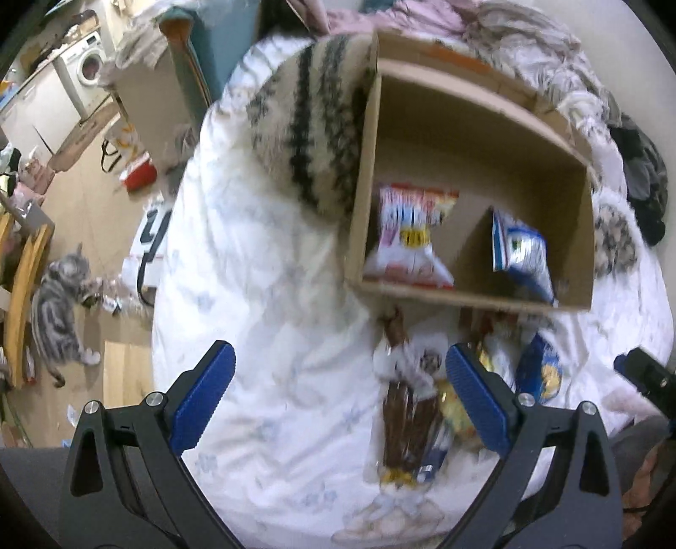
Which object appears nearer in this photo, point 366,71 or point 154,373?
point 154,373

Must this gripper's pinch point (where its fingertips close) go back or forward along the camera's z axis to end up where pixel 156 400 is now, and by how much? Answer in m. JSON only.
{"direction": "back", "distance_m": 0.071}

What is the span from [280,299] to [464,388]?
19.2cm

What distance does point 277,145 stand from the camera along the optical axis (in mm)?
240

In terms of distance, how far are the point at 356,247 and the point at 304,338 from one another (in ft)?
0.347

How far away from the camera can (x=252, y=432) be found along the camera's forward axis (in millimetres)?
191

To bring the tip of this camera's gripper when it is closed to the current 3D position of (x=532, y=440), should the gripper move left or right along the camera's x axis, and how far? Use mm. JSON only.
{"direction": "right", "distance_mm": 51}

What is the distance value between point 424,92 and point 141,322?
880 millimetres

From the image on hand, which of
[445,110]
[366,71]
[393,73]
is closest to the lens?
[393,73]

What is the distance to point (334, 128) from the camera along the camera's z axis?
23.8 centimetres

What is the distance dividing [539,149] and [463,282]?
0.186m

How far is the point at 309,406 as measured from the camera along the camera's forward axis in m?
0.209

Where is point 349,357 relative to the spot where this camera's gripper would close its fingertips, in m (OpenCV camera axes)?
(0.009, 0.045, 0.101)

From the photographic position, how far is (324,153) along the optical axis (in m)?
0.239

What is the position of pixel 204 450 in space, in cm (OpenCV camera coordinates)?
(-12.7, 16.8, 17.6)

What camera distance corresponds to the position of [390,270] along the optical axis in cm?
23.2

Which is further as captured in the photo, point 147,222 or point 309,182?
point 147,222

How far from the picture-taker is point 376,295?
0.848 feet

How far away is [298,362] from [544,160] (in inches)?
14.25

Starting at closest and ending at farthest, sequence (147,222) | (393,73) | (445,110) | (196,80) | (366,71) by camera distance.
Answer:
(393,73)
(445,110)
(366,71)
(196,80)
(147,222)

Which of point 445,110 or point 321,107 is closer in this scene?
point 445,110

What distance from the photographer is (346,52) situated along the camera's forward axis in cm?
24.9

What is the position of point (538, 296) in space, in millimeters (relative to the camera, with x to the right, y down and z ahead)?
(221, 28, 226)

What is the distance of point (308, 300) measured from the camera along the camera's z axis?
0.816ft

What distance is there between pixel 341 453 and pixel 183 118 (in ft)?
2.797

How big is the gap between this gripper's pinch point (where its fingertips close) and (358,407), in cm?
12.2

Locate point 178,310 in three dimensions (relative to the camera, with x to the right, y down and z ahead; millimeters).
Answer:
(-169, 41, 234)
